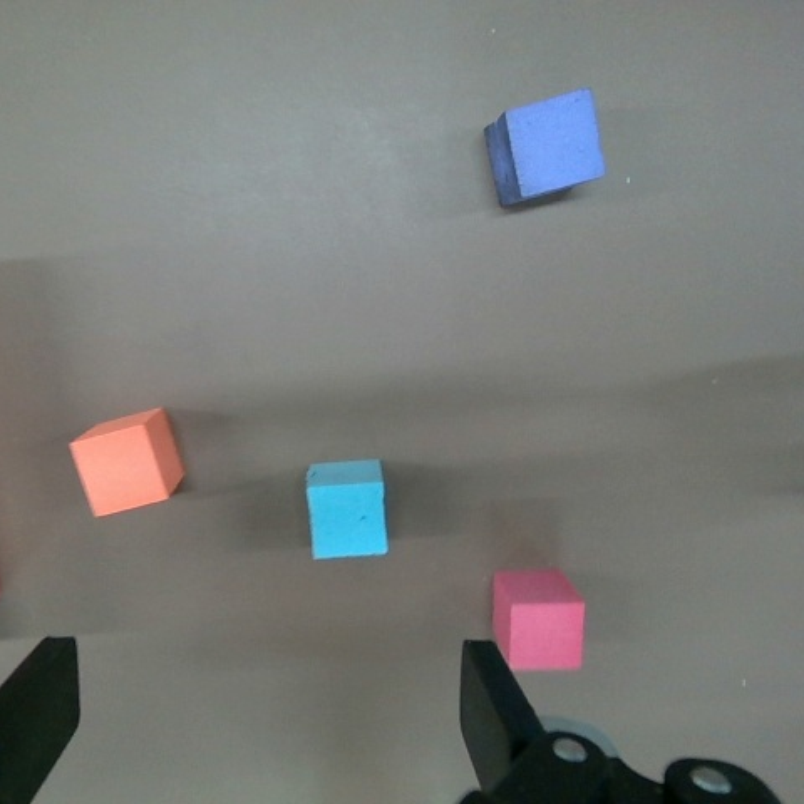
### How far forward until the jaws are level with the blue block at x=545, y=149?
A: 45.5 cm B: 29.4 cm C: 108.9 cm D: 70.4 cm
B

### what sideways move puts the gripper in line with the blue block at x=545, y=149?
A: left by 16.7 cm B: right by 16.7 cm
B

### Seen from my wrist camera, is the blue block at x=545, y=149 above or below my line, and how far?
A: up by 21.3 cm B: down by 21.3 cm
A

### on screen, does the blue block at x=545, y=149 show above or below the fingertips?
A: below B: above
B

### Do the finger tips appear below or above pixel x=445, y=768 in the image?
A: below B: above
B

